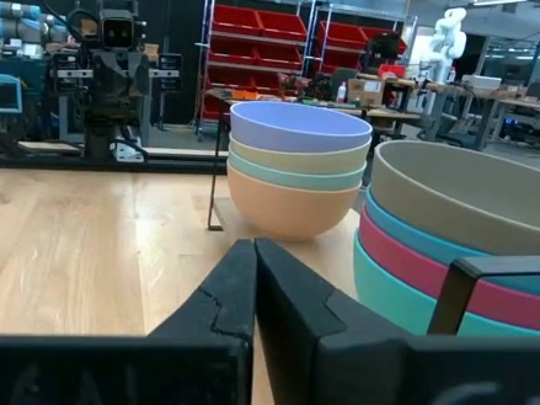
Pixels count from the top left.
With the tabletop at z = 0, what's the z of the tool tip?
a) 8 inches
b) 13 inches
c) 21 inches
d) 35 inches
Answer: a)
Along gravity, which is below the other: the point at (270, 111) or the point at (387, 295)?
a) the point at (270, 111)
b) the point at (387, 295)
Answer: b)
